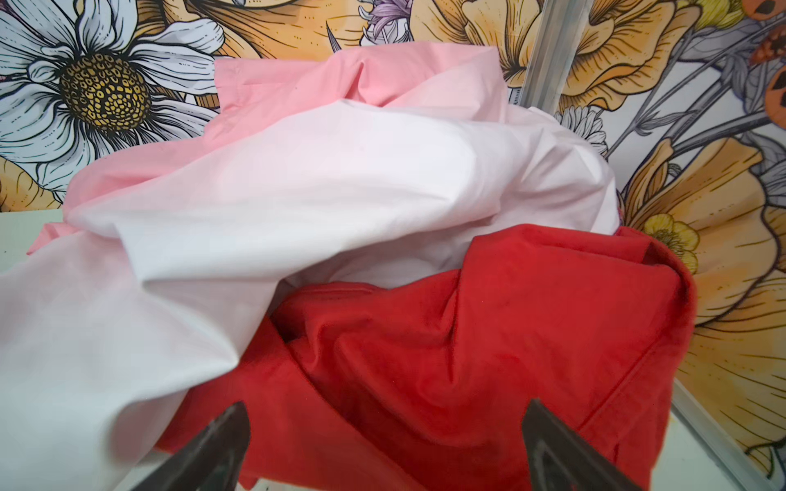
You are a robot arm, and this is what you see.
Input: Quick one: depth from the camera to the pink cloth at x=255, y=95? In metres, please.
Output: Around 0.285 m
